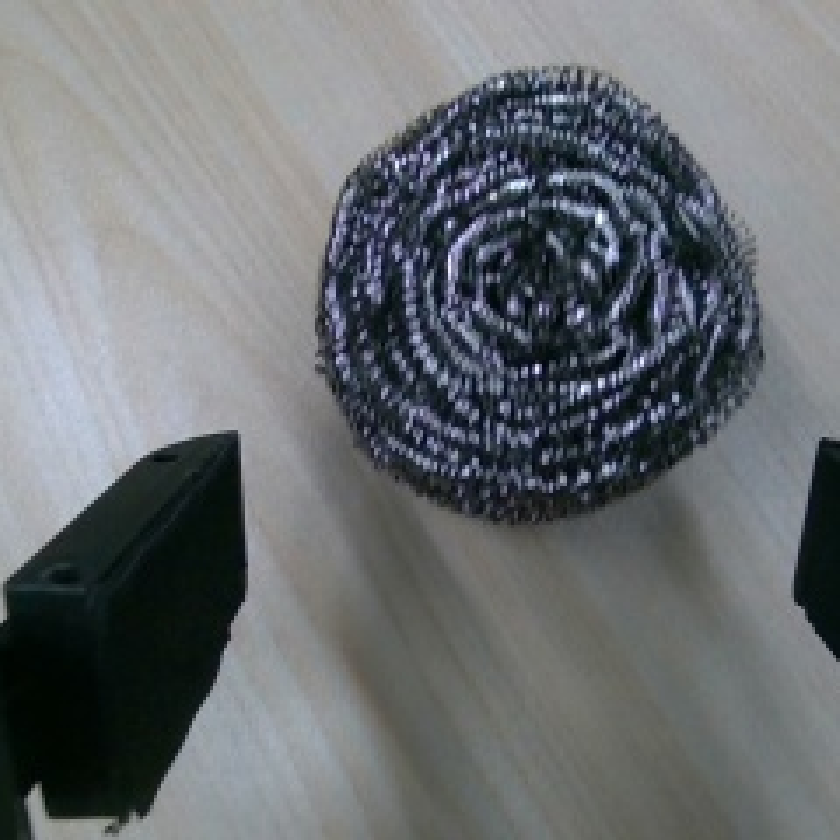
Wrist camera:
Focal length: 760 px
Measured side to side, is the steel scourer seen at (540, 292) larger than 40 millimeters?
Yes.
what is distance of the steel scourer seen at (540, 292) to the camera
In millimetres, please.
92 millimeters.
